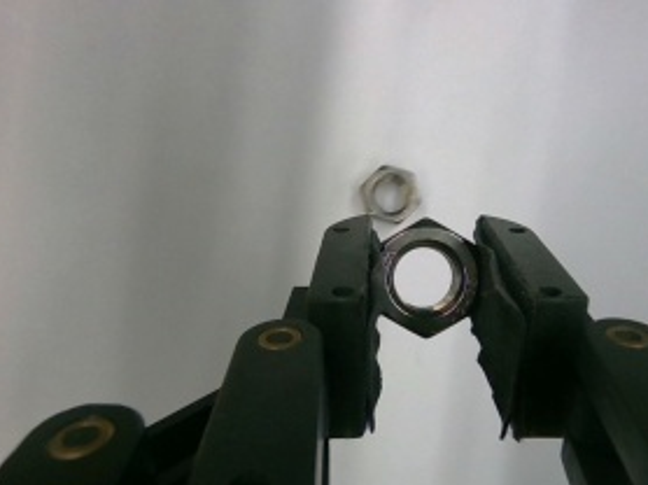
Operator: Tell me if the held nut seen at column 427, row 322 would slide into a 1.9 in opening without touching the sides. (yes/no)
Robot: yes
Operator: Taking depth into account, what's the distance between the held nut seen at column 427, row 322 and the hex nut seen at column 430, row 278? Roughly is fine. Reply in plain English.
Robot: The distance separating the held nut seen at column 427, row 322 and the hex nut seen at column 430, row 278 is roughly 4 in.
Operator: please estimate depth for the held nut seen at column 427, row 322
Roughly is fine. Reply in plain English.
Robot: The estimated depth of the held nut seen at column 427, row 322 from the camera is 4 in.
